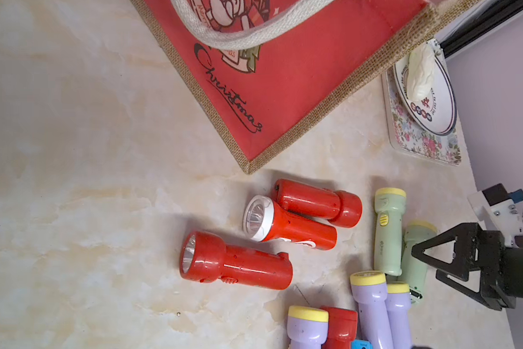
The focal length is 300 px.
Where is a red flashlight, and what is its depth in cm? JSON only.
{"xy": [212, 261], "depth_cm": 27.7}
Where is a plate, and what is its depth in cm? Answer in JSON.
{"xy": [433, 111], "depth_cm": 62.2}
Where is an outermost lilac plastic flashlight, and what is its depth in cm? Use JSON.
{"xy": [306, 319], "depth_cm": 32.2}
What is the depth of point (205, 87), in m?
0.349
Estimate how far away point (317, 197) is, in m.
0.375
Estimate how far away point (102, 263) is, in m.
0.269
